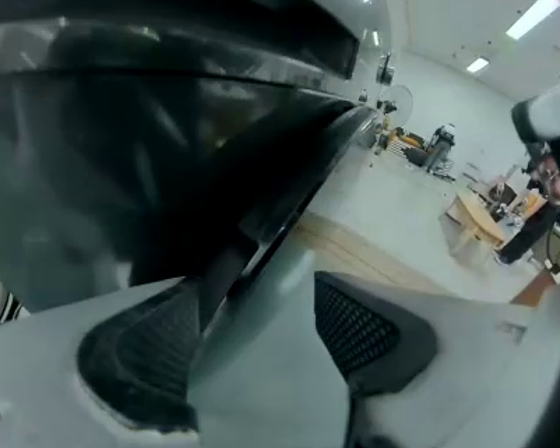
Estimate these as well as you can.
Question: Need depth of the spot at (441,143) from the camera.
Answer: 3.87 metres or so.

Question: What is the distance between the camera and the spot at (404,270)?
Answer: I'd estimate 1.43 metres.

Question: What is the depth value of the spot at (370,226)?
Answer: Roughly 1.94 metres.

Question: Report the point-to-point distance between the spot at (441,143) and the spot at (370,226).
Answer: My estimate is 3.75 metres.

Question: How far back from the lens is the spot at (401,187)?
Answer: 3.04 metres or so.

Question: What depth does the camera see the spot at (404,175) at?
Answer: I'd estimate 3.63 metres.

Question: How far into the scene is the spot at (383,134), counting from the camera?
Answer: 5.10 metres or so.

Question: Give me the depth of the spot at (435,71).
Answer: Somewhere near 3.80 metres.

